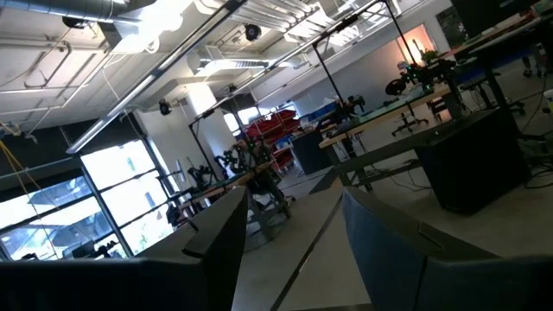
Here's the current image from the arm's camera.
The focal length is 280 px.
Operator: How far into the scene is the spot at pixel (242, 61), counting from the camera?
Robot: About 18.6 feet.
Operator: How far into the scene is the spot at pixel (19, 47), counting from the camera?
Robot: About 11.0 feet.
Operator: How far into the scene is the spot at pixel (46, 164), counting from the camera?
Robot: About 16.8 feet.
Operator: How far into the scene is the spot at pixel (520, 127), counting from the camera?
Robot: About 9.2 feet.
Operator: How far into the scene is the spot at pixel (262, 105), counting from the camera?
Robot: About 20.3 feet.
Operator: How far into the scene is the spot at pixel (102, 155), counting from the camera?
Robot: About 18.1 feet.
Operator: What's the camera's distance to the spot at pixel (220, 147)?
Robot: About 19.3 feet.
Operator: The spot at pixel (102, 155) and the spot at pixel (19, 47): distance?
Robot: About 8.4 feet.
